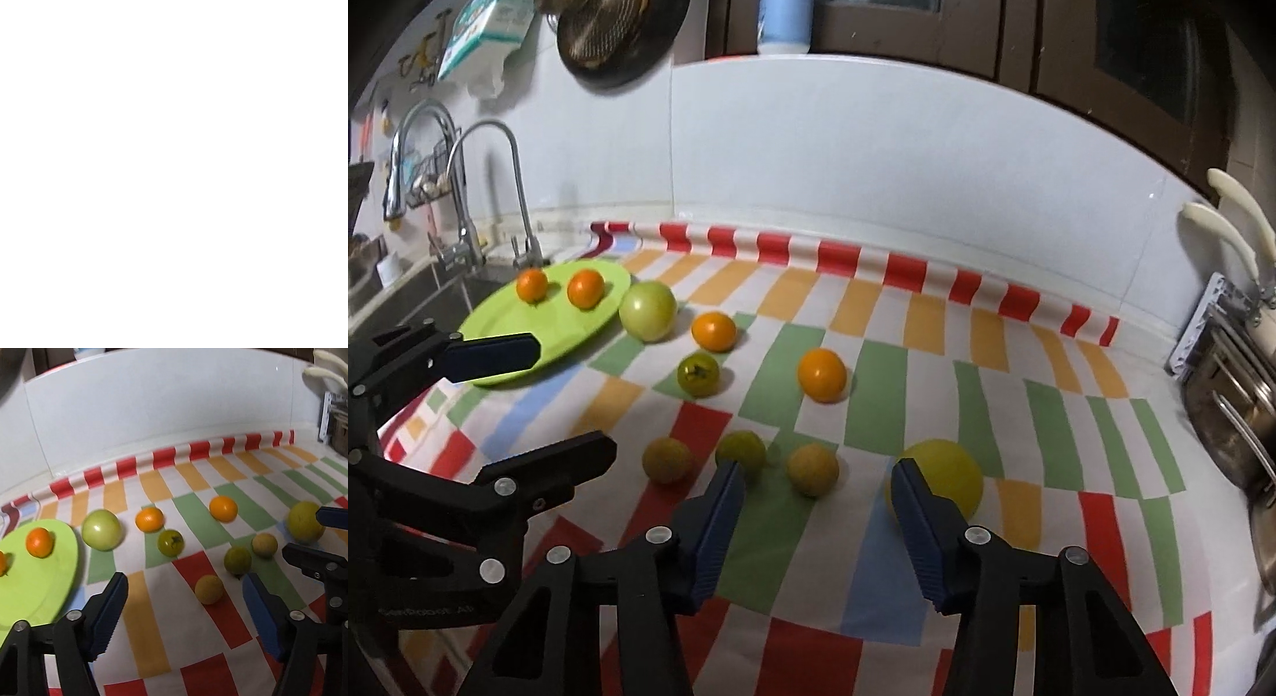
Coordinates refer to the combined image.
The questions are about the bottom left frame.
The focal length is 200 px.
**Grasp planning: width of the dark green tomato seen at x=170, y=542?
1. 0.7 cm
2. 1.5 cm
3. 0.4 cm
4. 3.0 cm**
4.

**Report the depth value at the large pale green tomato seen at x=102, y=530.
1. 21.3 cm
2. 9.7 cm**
1.

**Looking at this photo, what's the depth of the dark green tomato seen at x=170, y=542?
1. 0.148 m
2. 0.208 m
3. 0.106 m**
2.

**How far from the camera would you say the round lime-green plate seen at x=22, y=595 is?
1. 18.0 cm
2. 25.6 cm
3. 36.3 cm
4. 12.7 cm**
1.

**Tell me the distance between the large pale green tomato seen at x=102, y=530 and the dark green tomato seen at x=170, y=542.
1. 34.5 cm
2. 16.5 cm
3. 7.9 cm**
3.

